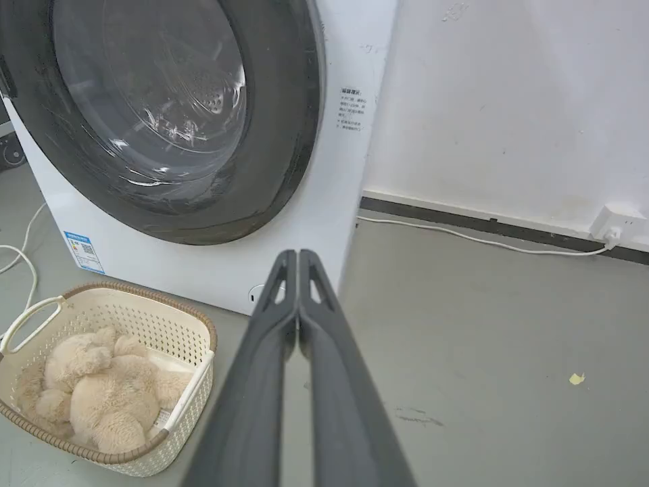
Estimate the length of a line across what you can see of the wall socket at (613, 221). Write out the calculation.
Actual size ≈ 11.6 cm
Edge pixels: (595, 220), (643, 225)
Size in the image = √((643 - 595)² + (225 - 220)²) = 48 px
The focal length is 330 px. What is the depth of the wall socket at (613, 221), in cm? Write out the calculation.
Distance from the camera = focal length · actual size / size in the image = 330 · 11.6 / 48 = 79.8 cm
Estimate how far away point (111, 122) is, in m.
0.533
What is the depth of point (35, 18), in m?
0.426
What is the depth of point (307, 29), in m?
0.320
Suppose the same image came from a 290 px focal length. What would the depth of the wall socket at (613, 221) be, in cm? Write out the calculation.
Distance from the camera = focal length · actual size / size in the image = 290 · 11.6 / 48 = 70.1 cm
